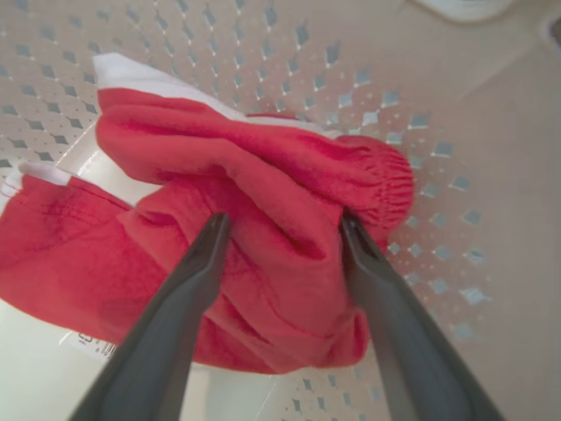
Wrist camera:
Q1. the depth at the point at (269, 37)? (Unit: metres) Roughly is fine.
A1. approx. 0.10 m

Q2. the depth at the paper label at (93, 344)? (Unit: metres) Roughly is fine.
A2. approx. 0.18 m

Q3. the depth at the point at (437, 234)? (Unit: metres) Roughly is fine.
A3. approx. 0.09 m

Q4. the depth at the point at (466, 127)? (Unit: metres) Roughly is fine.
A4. approx. 0.08 m

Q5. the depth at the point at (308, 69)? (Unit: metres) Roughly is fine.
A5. approx. 0.10 m

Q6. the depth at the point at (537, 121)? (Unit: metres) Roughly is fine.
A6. approx. 0.06 m

